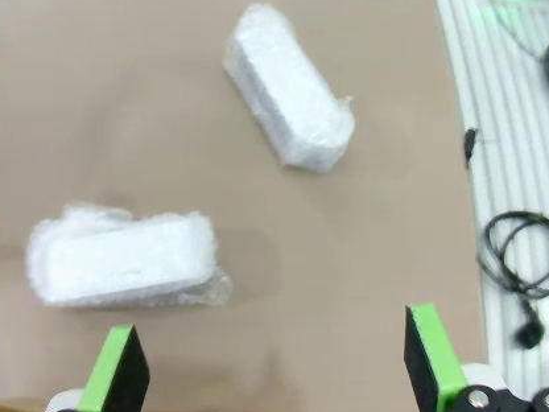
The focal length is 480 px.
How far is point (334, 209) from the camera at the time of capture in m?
0.48

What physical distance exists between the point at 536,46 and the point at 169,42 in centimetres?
64.5

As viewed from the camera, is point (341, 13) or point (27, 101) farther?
point (341, 13)

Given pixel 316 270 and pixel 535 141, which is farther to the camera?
pixel 535 141

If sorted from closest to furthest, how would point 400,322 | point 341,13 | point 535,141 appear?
1. point 400,322
2. point 341,13
3. point 535,141

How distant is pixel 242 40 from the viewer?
44.6 centimetres

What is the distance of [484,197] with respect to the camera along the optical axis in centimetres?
64.5

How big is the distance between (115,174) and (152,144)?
0.05 m

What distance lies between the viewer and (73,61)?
50.8cm

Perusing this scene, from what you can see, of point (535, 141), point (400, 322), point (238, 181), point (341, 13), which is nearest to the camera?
point (400, 322)

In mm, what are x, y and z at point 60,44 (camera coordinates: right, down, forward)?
(-258, -193, 515)

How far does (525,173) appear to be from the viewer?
666 mm

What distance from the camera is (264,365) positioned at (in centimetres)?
42.7

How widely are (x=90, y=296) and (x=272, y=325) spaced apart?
0.556 ft

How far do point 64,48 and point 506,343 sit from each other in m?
0.68

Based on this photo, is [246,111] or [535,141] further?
[535,141]

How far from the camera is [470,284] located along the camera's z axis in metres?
0.47

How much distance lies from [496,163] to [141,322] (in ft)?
1.78

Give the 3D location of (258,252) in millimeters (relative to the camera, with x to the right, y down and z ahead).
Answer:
(-16, 45, 459)

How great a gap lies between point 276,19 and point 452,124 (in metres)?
0.23

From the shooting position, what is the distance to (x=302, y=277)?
0.46 m

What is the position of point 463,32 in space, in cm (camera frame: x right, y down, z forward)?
(32.5, -29.4, 74.0)

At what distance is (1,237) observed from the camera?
0.44m
